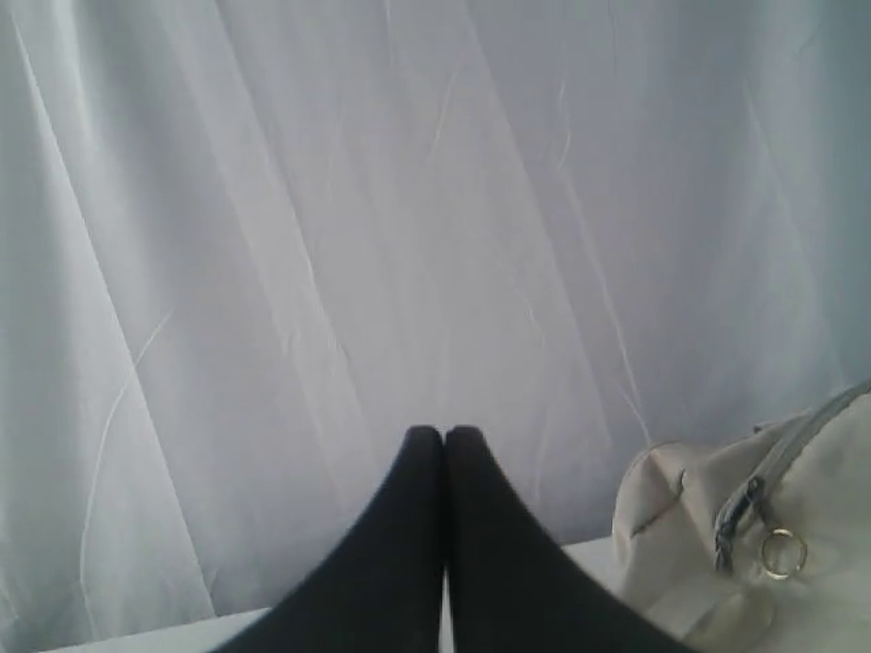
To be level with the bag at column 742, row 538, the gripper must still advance 256 mm.
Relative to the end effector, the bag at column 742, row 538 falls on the right.
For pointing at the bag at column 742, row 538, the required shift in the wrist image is down.
